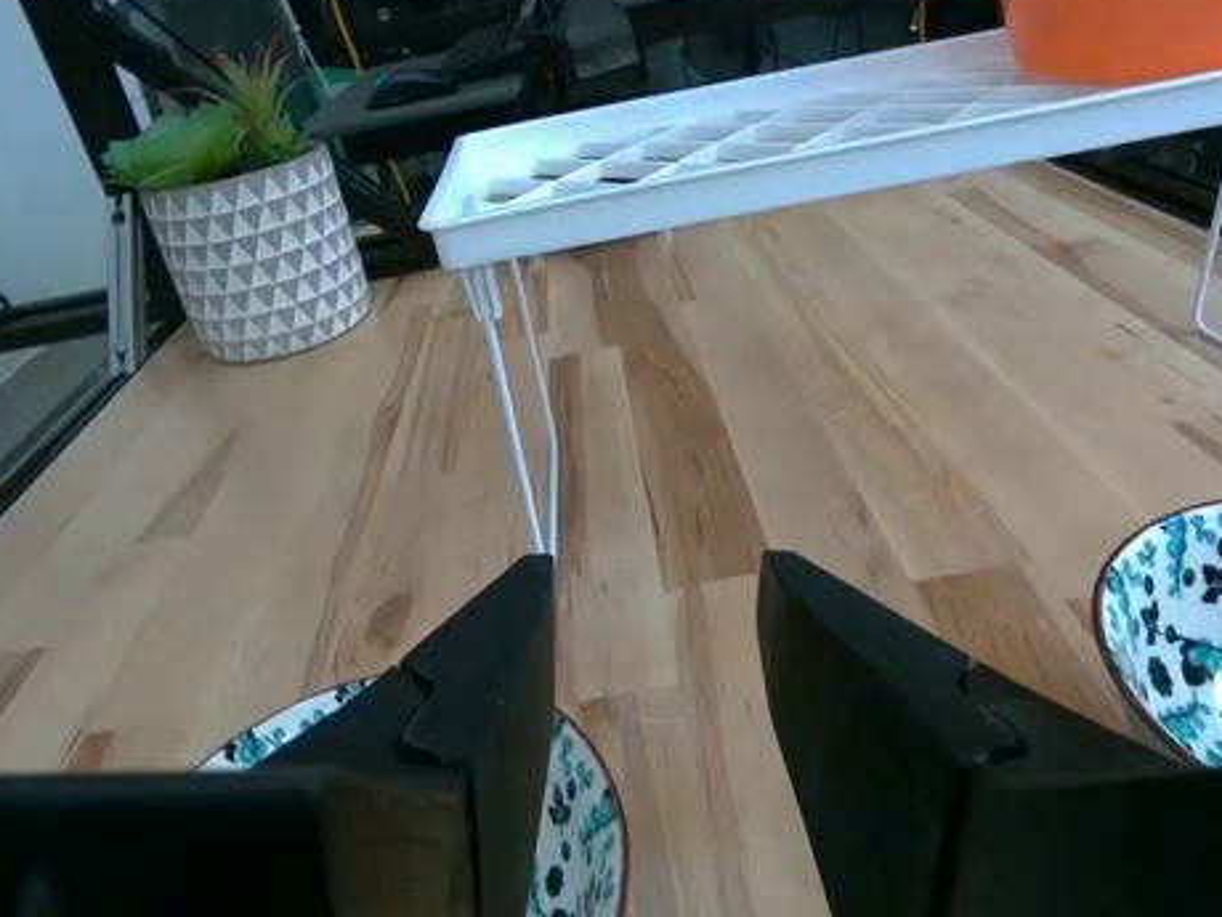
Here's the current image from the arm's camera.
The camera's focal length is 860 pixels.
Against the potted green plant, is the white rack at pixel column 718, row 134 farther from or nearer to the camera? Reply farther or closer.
closer

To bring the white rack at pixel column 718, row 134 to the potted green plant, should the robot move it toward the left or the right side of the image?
left

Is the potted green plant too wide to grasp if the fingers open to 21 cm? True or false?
false

